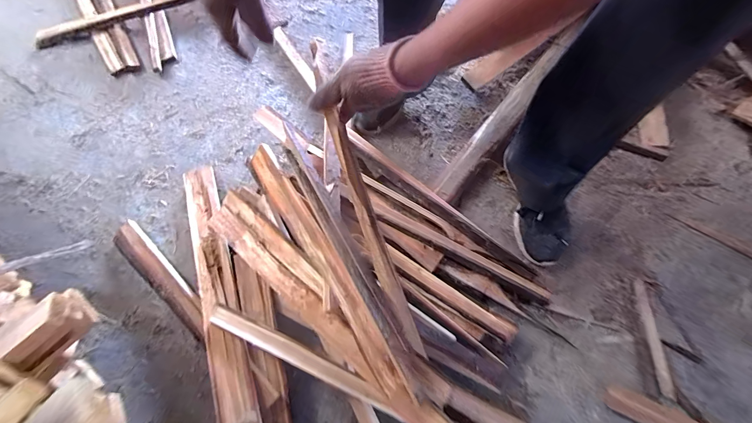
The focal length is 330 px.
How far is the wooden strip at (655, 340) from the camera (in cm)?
60.3
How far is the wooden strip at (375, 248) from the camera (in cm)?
46.4
